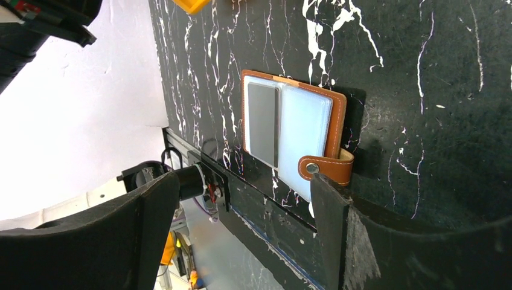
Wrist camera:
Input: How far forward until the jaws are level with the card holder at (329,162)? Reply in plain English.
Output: Along the gripper's pointing direction, the card holder at (329,162) lies ahead of the fingertips by 29 millimetres.
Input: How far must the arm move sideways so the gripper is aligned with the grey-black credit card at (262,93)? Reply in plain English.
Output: Seen from the wrist camera, the grey-black credit card is offset from the fingertips by 16 millimetres right.
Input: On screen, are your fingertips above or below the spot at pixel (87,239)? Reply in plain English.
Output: In the frame, the fingertips are above the spot at pixel (87,239).
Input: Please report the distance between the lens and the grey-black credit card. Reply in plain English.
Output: Along the camera's viewing axis, the grey-black credit card is 273 millimetres out.
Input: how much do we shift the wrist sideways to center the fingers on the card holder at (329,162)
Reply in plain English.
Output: I need to move sideways to line up with the card holder at (329,162), and the move is 61 millimetres right.
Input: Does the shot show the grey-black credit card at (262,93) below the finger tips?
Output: No.
